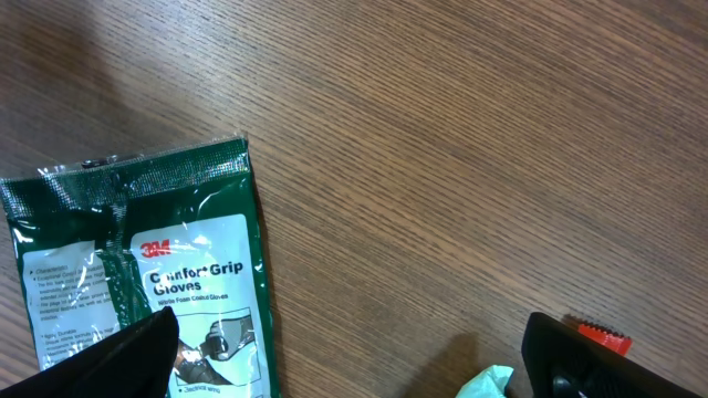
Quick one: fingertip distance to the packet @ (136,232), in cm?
14.4 cm

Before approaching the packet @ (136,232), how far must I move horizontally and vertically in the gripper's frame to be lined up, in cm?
11.2 cm to the left / 2.2 cm down

